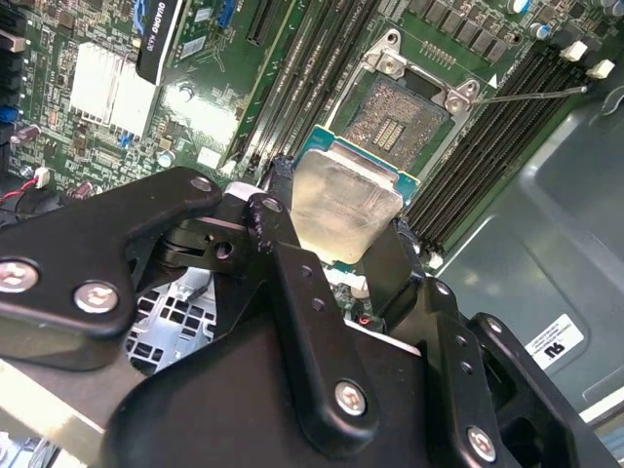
closer to camera: the spot at pixel 80,250 or the spot at pixel 588,324?
Answer:
spot at pixel 80,250
closer to camera: the spot at pixel 120,153 or the spot at pixel 205,247?
Answer:
spot at pixel 205,247
closer to camera: the spot at pixel 361,248 or the spot at pixel 279,172?
Answer:
spot at pixel 279,172
How far do you reckon the spot at pixel 80,250 is from the spot at pixel 120,153? Answer in centimeters. Leave out the unit.
Answer:
21.3
